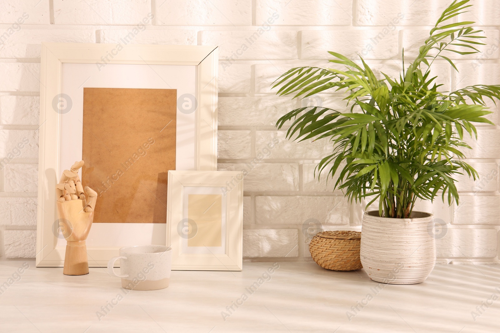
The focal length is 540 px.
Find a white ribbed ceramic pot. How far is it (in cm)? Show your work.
Position in the image: (398, 247)
Edges: (361, 245), (435, 250)
Apparent size = sqrt((435 - 361)^2 + (250 - 245)^2) = 74 px
True size: about 14.6 cm
Distance = focal length * true size / apparent size = 540 * 14.6 / 74 = 106.5 cm
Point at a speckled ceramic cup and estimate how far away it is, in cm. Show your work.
Position in the image: (143, 267)
Edges: (107, 268), (171, 266)
Apparent size = sqrt((171 - 107)^2 + (268 - 266)^2) = 64 px
True size: about 12.1 cm
Distance = focal length * true size / apparent size = 540 * 12.1 / 64 = 102.1 cm
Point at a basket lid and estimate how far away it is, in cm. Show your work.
Position in the image: (340, 234)
Edges: (316, 234), (360, 234)
Apparent size = 360 - 316 = 44 px
True size: about 9.9 cm
Distance = focal length * true size / apparent size = 540 * 9.9 / 44 = 121.5 cm
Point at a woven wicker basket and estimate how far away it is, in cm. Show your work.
Position in the image: (336, 250)
Edges: (309, 246), (359, 253)
Apparent size = sqrt((359 - 309)^2 + (253 - 246)^2) = 50 px
True size: about 10.8 cm
Distance = focal length * true size / apparent size = 540 * 10.8 / 50 = 116.6 cm
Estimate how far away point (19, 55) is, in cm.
123.1
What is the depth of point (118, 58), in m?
1.207
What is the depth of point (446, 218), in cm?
125.6
